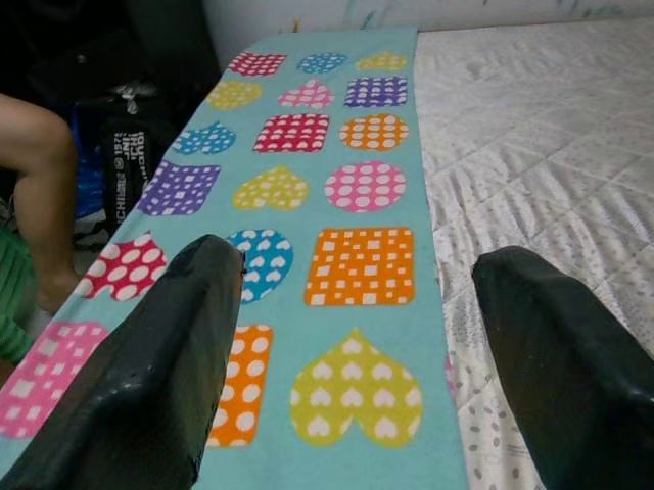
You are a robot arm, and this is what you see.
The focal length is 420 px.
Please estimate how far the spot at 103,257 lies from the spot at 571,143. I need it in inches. 30.2 inches.
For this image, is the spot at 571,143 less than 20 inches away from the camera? No.
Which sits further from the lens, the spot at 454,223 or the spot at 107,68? The spot at 107,68.
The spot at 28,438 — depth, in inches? 16.4 inches.
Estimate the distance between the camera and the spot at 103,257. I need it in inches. 23.6 inches.
